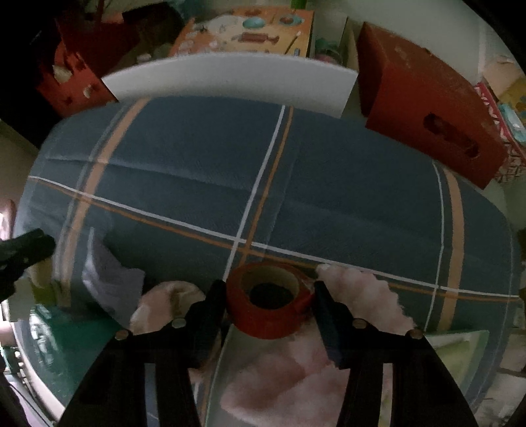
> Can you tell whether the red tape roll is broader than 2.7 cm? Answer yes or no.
yes
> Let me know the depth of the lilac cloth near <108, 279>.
12.6 cm or so.
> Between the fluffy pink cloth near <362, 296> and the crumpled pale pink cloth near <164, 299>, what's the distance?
It comes to 12.4 cm.
